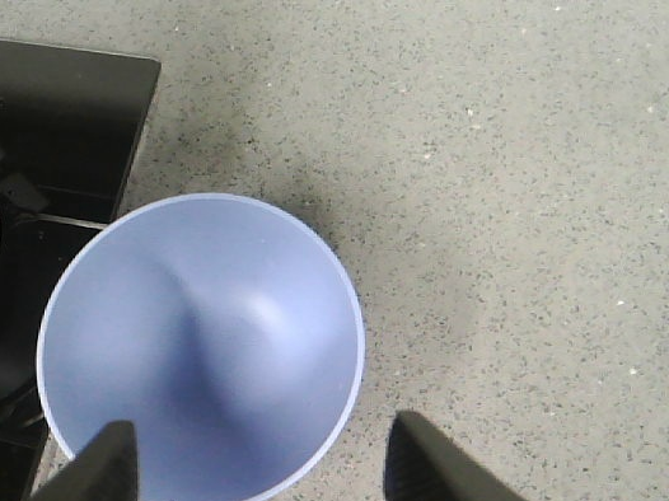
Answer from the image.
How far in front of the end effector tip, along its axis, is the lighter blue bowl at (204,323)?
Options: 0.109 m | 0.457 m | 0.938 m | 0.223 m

0.223 m

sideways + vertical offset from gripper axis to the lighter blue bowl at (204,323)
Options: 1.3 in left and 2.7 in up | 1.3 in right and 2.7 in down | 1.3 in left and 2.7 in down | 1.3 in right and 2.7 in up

1.3 in left and 2.7 in down

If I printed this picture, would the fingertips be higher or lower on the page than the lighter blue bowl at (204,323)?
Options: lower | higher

lower

